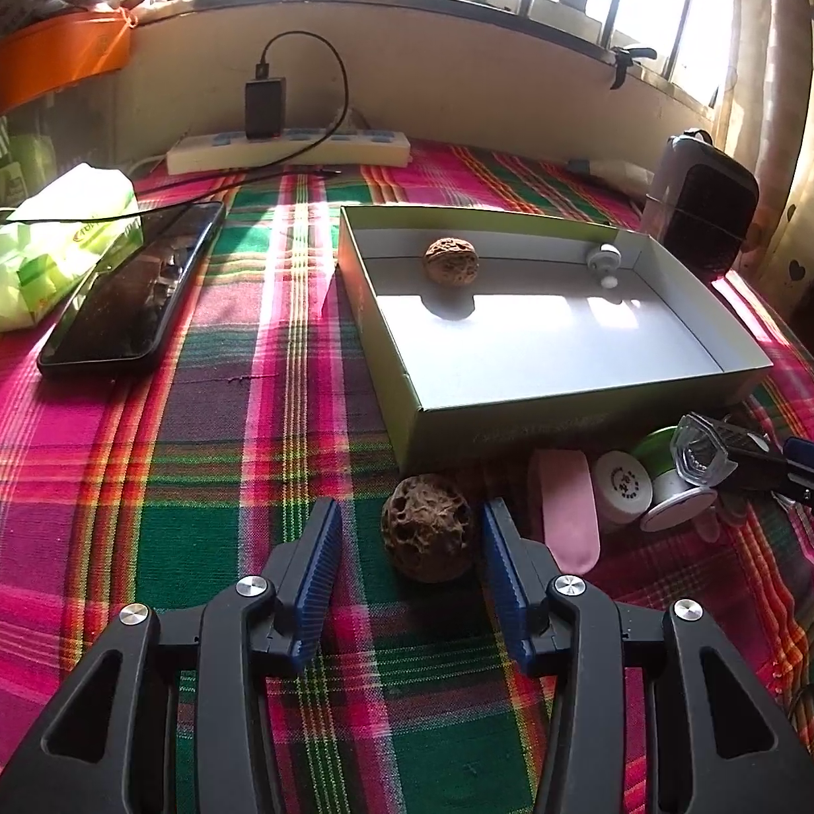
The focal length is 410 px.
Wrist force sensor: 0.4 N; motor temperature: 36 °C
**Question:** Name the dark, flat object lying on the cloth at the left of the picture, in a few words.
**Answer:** a black phone

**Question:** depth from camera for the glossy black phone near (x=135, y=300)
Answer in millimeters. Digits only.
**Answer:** 173

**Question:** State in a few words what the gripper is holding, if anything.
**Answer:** nothing; its jaws are open

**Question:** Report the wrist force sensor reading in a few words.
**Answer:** 0.4 N

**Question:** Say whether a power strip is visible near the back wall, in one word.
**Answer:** Yes

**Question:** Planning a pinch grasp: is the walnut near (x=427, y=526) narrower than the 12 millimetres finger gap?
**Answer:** No

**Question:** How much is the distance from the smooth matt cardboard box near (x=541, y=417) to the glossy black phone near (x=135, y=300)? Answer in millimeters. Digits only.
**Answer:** 201

